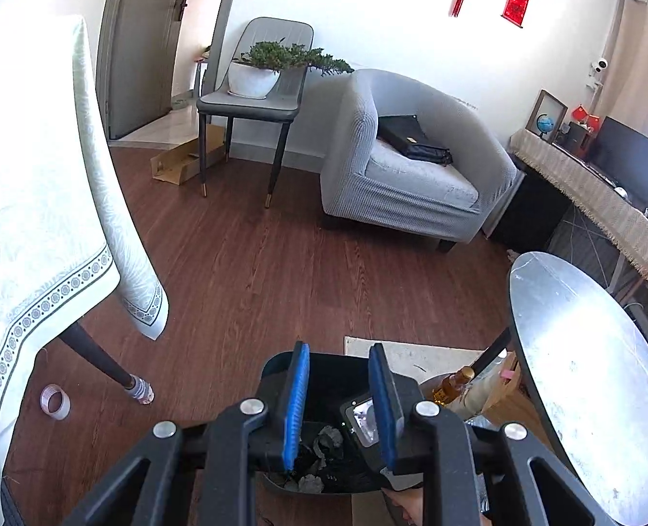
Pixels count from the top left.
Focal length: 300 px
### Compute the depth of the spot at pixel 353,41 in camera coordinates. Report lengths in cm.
115.0 centimeters or so.

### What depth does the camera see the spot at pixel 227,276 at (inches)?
35.6 inches, roughly.

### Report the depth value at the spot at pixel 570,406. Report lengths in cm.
Somewhere near 17.9 centimeters.

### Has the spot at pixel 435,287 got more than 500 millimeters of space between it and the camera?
yes

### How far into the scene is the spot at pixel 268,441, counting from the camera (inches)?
It's 2.6 inches away.

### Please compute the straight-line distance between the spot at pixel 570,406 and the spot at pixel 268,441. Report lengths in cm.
~28.1 centimeters

